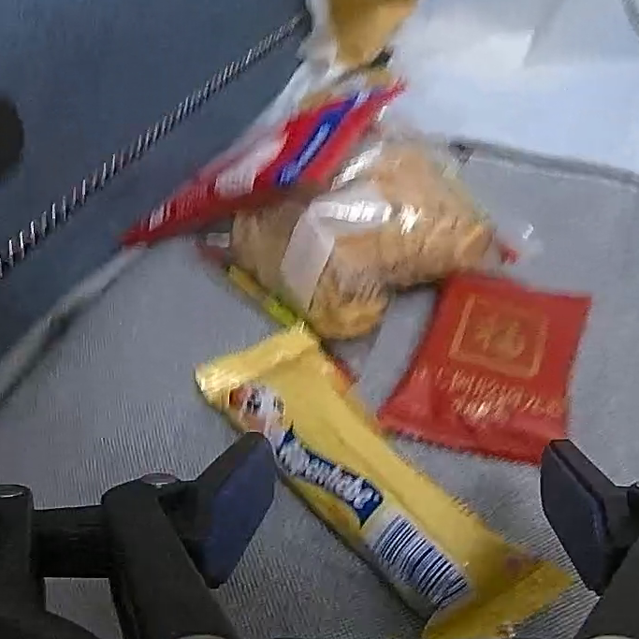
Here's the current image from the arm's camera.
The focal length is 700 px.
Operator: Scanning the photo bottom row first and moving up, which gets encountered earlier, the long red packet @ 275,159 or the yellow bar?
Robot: the yellow bar
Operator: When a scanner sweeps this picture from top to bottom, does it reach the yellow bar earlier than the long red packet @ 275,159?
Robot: no
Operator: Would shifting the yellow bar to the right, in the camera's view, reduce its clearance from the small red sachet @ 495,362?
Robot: yes
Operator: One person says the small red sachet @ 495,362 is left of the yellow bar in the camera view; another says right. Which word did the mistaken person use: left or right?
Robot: left
